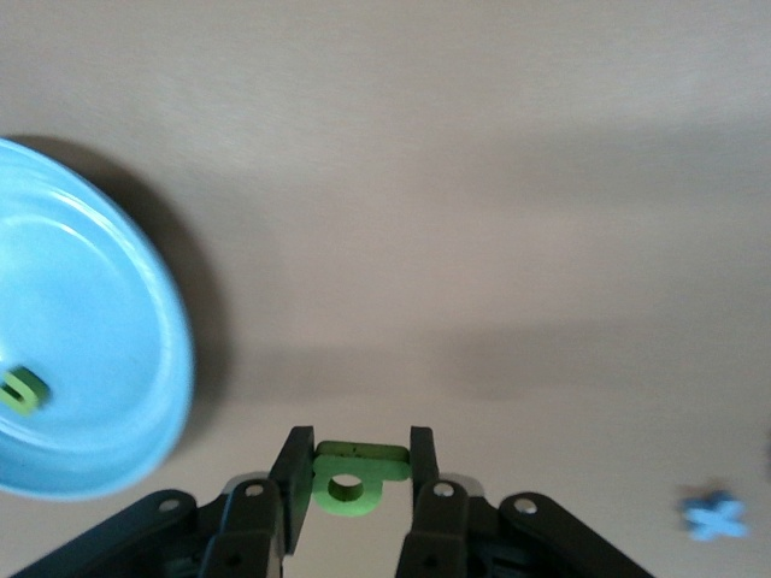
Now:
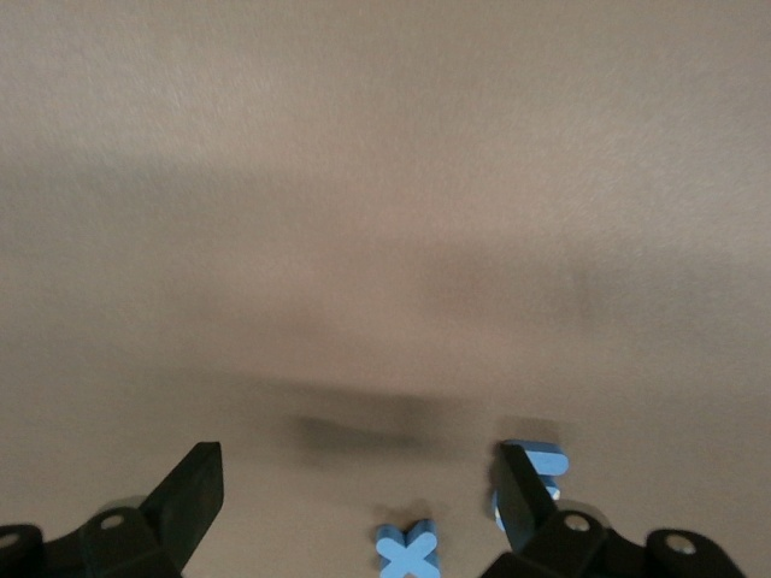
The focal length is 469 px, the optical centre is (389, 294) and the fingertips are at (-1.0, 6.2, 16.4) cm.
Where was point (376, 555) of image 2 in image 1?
[684, 521]
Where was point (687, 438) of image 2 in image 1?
out of view
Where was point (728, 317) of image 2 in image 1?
out of view
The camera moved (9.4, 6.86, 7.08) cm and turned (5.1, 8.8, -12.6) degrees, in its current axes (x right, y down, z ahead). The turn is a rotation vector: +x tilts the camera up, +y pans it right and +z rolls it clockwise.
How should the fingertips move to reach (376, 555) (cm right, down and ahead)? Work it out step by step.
Same point in image 1: (684, 521)
Lens distortion: small
With the camera's turn undone = (684, 521) rotated by (-5.1, -8.8, 12.6) degrees = (546, 607)
Parallax in x = 546 - 376 = 170 px
Pixels from centre = 546 - 389 = 157 px
Depth = (focal length * move right - pixels from centre * move ahead) / parallax = (469 * 9.4 - 157 * 7.08) / 170 = (4408.6 - 1111.56) / 170 = 3297.04 / 170 = 19.4 cm
Right of the camera = (x - centre x) * depth / focal length = (376 - 389) * 19.4 / 469 = -0.5 cm
Down from the camera = (y - centre y) * depth / focal length = (555 - 294) * 19.4 / 469 = 10.8 cm
From the fingertips = (right, down, depth) - fingertips = (-0.5, 10.8, 19.4) - (-1.0, 6.2, 16.4) = (0.5, 4.6, 3.0) cm
Between the fingers? no
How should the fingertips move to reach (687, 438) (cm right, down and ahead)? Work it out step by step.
Same point in image 1: out of view, so can't triangulate
Depth ~ 18.0 cm
Right of the camera ~ 11.6 cm
Down from the camera ~ 5.6 cm
From the fingertips = (right, down, depth) - fingertips = (11.6, 5.6, 18.0) - (-1.0, 6.2, 16.4) = (12.6, -0.6, 1.6) cm
Between the fingers? no
